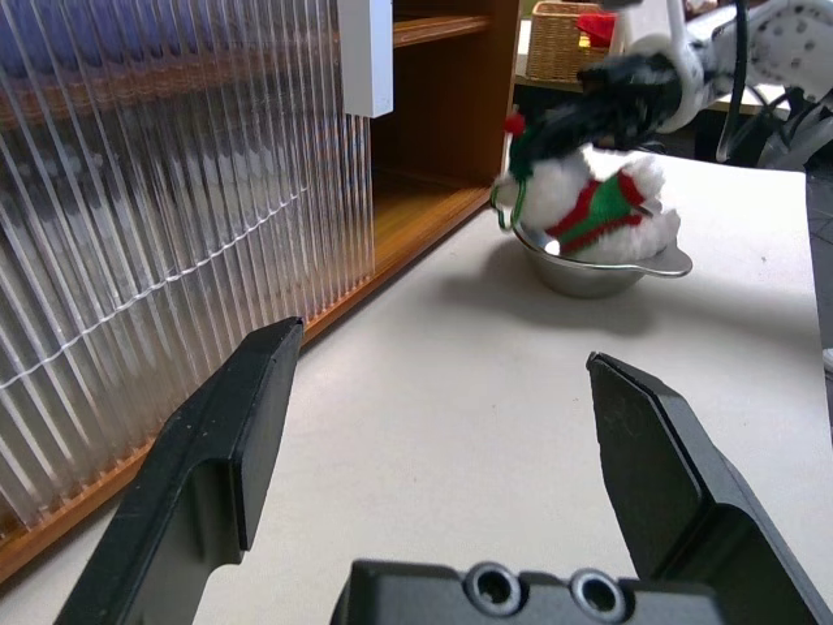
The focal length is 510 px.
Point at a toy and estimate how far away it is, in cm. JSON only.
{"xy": [600, 222], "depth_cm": 35.3}
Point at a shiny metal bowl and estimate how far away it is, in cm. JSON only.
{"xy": [577, 279], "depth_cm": 35.7}
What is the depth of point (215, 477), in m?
0.067
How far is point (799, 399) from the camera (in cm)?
29.6
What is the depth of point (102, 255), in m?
0.192
